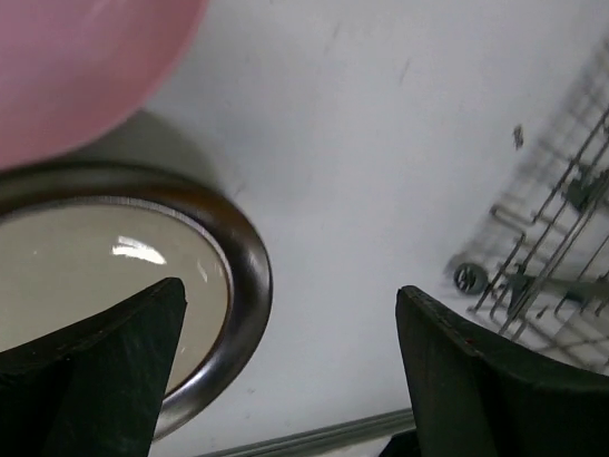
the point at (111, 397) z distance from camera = 9.5 cm
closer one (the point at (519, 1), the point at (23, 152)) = The point at (23, 152)
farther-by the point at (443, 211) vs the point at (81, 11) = 22.4 cm
